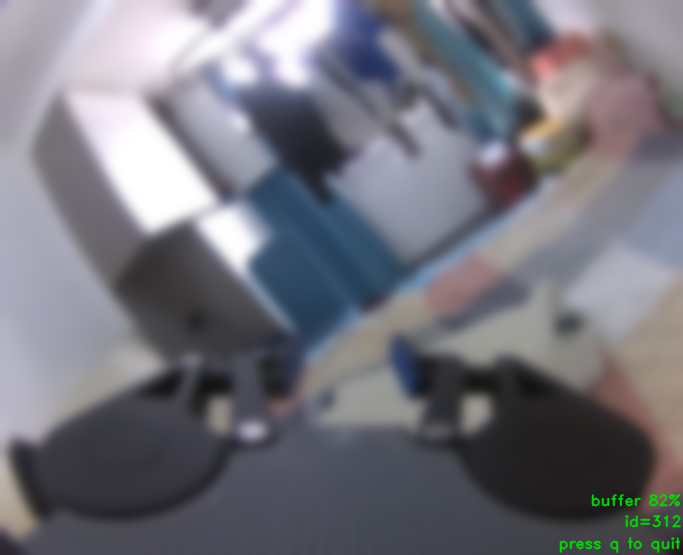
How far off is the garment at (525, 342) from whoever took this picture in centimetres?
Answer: about 34 centimetres
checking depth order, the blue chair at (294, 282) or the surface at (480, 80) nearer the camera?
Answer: the surface at (480, 80)
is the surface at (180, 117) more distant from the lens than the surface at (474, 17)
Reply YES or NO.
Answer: YES
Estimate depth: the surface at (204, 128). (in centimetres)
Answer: about 215 centimetres
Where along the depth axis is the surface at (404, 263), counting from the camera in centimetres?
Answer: about 253 centimetres
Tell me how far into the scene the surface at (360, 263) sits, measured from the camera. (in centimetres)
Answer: about 238 centimetres
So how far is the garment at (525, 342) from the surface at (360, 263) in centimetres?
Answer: about 204 centimetres
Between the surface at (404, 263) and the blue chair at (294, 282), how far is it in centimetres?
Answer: about 113 centimetres
